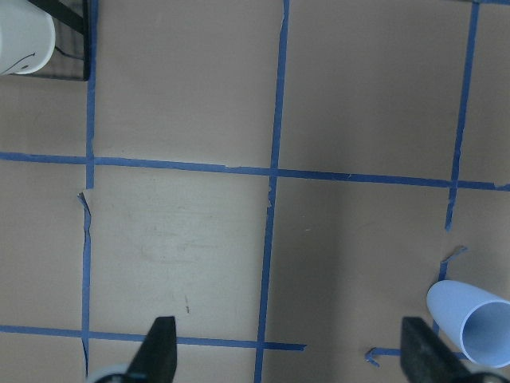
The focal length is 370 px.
For alignment with the cup at (486, 335), the direction of travel is right.
In the wrist view, the vertical jog that puts the tool tip in line with the cup at (486, 335) is 149mm down.
From where the picture was taken, the cup at (486, 335) is about 453mm away.
